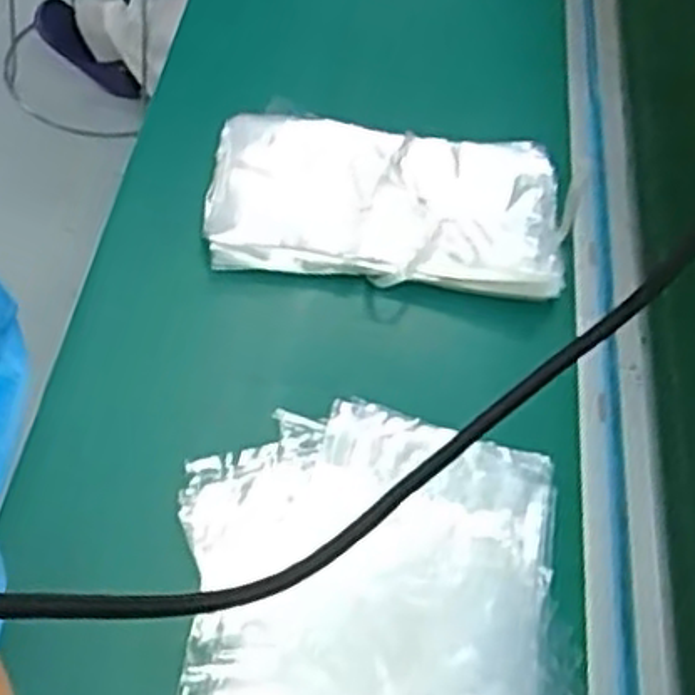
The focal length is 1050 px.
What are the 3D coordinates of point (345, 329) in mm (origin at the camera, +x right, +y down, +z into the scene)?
(-1, -11, 626)

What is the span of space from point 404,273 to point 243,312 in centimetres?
10.4

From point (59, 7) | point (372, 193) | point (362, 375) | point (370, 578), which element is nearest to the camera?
point (370, 578)

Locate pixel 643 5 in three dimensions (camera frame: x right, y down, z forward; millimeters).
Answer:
(291, -337, 1041)

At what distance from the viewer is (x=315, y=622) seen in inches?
20.10

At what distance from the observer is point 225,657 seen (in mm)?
495

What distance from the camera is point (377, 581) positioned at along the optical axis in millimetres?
532

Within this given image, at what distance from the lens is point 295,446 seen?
22.58 inches

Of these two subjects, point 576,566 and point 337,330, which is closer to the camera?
point 576,566

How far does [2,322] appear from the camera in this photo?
0.36m

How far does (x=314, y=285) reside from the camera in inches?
25.18

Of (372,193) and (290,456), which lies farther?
(372,193)

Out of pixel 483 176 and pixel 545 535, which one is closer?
pixel 545 535

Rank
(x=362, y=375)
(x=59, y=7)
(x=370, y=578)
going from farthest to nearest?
1. (x=59, y=7)
2. (x=362, y=375)
3. (x=370, y=578)

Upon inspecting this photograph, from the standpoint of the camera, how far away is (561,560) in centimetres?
56.0

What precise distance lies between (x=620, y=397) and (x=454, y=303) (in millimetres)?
112

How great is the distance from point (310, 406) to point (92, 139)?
4.537 feet

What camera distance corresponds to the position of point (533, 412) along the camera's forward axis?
0.61 metres

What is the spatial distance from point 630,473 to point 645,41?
0.58 metres

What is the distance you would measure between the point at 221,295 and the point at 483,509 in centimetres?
19.6

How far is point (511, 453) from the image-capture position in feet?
1.96

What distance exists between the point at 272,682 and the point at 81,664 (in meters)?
0.09

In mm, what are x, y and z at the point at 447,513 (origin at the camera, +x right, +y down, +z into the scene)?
(52, 87, 560)
